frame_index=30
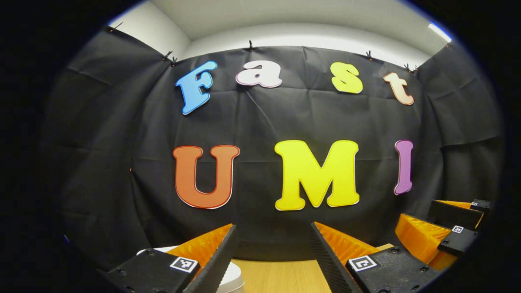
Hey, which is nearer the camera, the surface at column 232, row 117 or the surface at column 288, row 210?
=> the surface at column 288, row 210
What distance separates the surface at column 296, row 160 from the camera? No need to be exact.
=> 57 centimeters
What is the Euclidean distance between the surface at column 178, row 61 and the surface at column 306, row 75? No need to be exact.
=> 85 centimeters
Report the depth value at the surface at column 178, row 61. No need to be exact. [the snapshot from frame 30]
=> 82 centimeters
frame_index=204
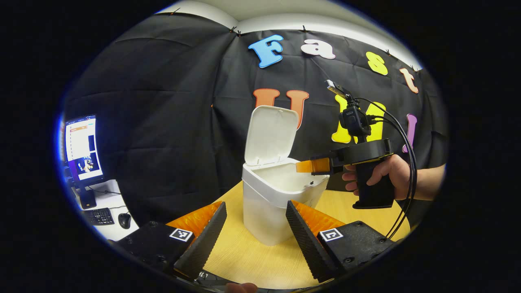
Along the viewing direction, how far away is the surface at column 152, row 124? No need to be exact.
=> 47 centimeters
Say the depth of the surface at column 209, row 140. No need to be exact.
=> 77 centimeters
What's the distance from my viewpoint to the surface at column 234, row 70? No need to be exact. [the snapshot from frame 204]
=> 67 centimeters
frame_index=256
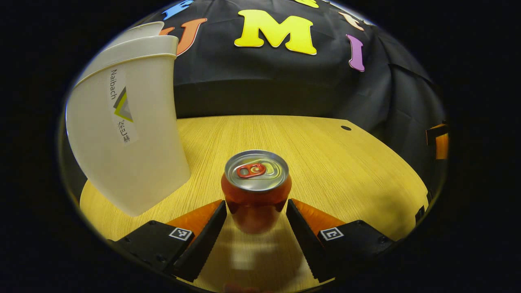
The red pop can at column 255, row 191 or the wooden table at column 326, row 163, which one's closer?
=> the red pop can
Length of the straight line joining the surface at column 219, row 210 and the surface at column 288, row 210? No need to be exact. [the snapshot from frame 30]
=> 27 centimeters
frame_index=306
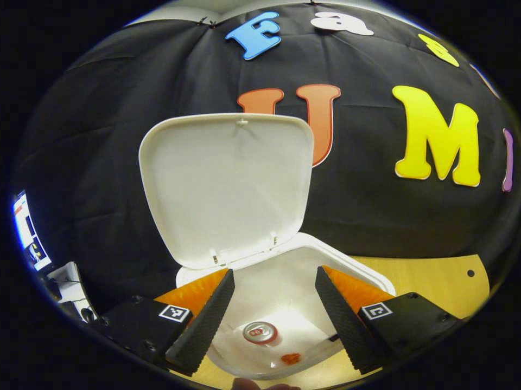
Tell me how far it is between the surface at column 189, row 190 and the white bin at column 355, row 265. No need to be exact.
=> 22 centimeters
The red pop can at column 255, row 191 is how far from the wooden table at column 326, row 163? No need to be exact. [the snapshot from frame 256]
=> 25 centimeters
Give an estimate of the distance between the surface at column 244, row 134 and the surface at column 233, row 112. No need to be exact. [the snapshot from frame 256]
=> 18 centimeters
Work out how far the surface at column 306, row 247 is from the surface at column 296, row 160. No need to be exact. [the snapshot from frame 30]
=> 41 centimeters
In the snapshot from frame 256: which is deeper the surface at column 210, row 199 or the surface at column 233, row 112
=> the surface at column 233, row 112
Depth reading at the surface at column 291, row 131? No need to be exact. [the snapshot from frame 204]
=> 42 centimeters
